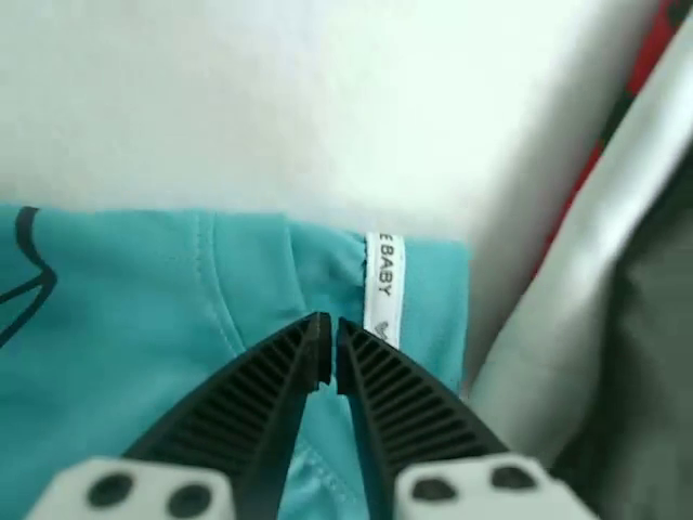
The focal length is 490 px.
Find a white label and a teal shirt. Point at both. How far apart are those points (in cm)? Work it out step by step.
White label: pixel (382, 283), depth ≈ 13.3 cm
Teal shirt: pixel (130, 314), depth ≈ 13.8 cm
Gap in the image plane ≈ 7.1 cm
Depth gap = 13.8 − 13.3 = 0.5 cm
Distance = √(gap in the image plane² + depth gap²) = √(7.1² + 0.5²) = 7.1 cm
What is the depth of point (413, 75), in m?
0.13
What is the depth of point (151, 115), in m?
0.13
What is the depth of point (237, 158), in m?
0.13
